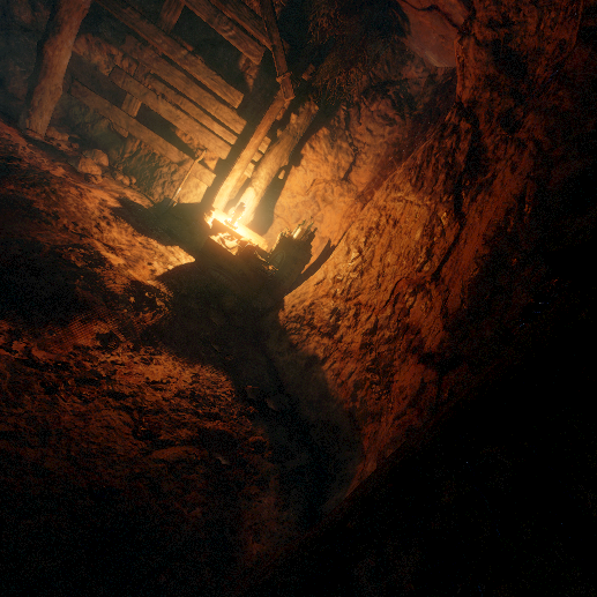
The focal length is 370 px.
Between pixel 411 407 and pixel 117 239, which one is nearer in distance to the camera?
pixel 411 407

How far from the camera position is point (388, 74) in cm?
655

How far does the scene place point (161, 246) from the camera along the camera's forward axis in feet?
17.7

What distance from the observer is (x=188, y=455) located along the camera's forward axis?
3040mm

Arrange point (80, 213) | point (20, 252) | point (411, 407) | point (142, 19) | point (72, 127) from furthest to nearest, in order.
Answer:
1. point (72, 127)
2. point (142, 19)
3. point (80, 213)
4. point (20, 252)
5. point (411, 407)

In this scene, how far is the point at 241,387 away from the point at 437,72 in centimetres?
598

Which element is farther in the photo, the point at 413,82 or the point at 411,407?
the point at 413,82

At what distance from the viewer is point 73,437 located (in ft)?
8.48

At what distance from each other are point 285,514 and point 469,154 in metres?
3.56

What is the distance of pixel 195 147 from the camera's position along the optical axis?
673cm

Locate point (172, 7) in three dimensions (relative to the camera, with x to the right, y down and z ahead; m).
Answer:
(-1.84, -4.26, 5.71)

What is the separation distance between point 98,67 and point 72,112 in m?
0.98

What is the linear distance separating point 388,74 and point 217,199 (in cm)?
366

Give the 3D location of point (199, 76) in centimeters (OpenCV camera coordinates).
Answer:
(-155, -346, 602)

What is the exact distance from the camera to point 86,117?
6.91 metres

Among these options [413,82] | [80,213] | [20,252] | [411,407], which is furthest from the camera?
[413,82]

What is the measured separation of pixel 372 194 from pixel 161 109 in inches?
146

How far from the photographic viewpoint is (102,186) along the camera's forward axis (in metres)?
6.06

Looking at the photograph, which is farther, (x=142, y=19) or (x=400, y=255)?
(x=142, y=19)

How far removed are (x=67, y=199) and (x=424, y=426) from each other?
5.06 m

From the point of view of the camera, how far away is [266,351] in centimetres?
497

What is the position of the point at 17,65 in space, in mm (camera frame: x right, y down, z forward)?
(-4725, -3913, 6573)

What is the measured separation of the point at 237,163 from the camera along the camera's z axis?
6384 mm
